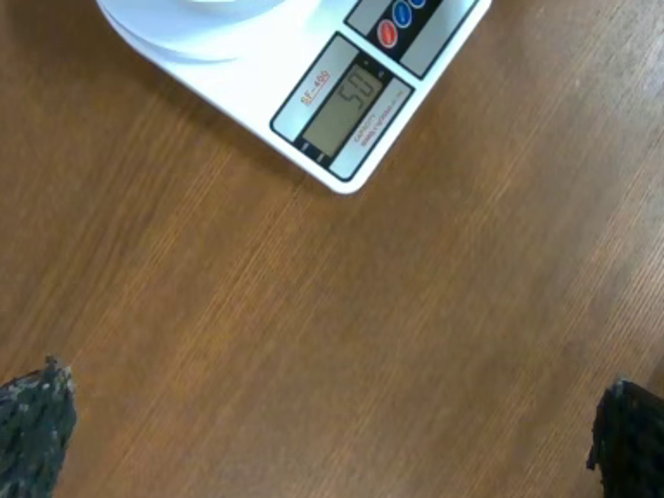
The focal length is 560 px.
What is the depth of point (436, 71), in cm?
32.4
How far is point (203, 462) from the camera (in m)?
0.32
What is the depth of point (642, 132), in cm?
33.6
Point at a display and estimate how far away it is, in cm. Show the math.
Location: (355, 94)
Edge pixels: (317, 147), (371, 73)
Span in pixels = sqrt((371 - 317)^2 + (147 - 73)^2) = 92 px
Physical span: about 5.2 cm
Depth = focal length * physical span / span in pixels = 560 * 5.2 / 92 = 31.7 cm
